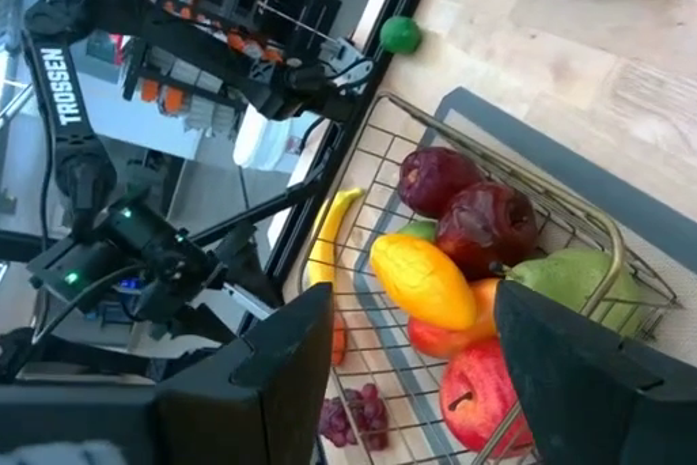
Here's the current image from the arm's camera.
### A point further along the ray from the yellow mango seen at 425,282 past the green pear seen at 567,278 lies on which side of the green pear seen at 567,278, left or right?
right

### If a laser pointer's dot moved from the green pear seen at 567,278 to the yellow mango seen at 425,282 on a screen displaying this picture, would it travel left or right?
left

